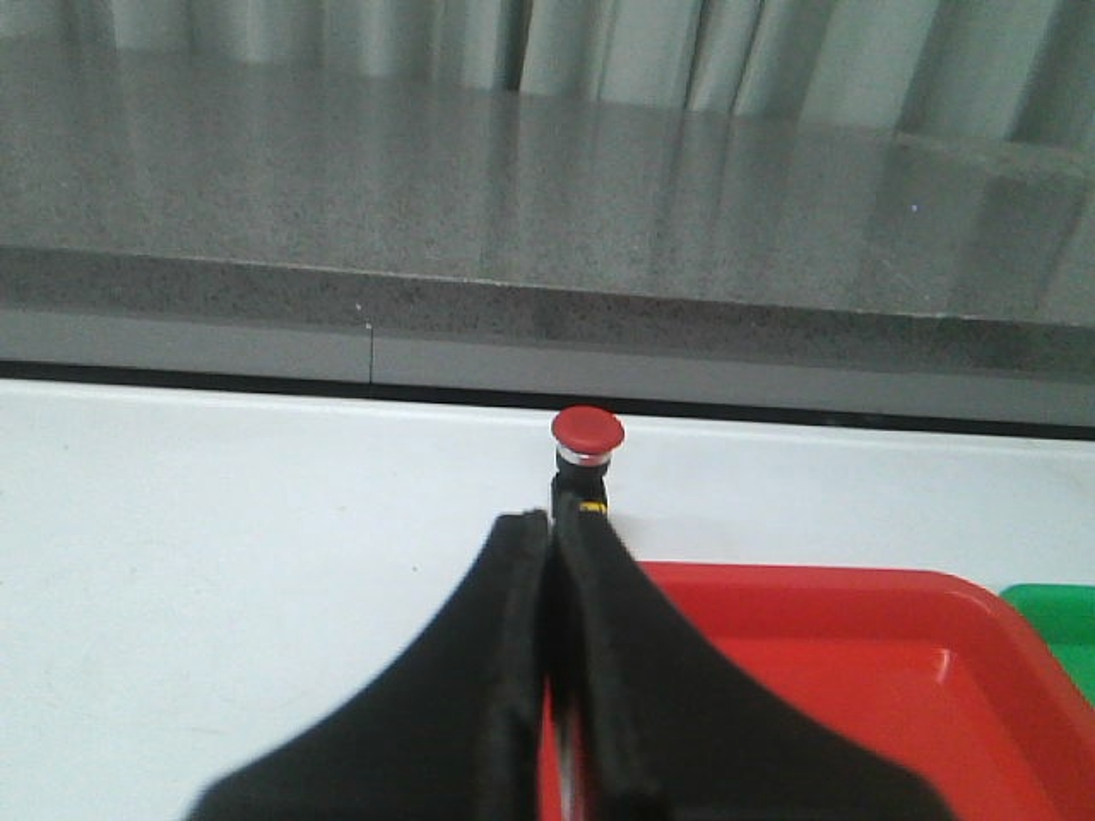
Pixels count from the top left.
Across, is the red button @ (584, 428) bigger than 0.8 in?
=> Yes.
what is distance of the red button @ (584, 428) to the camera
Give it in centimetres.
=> 43.9 cm.
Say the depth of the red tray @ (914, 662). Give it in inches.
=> 16.6 in.
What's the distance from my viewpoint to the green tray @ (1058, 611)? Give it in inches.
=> 17.4 in.
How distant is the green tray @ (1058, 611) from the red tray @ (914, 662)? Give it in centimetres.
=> 8.8 cm.
